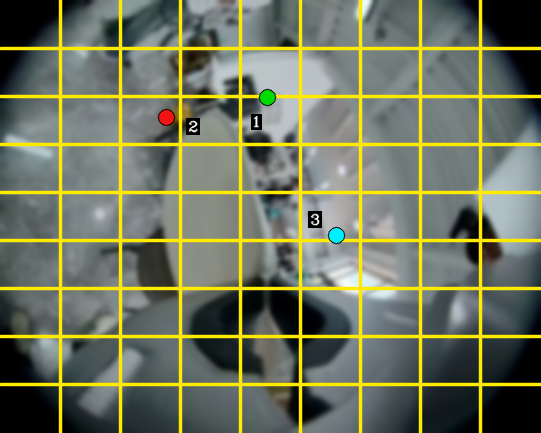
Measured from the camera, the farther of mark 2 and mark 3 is mark 3.
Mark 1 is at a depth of 2.8 meters.
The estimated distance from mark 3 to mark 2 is 7.9 meters.
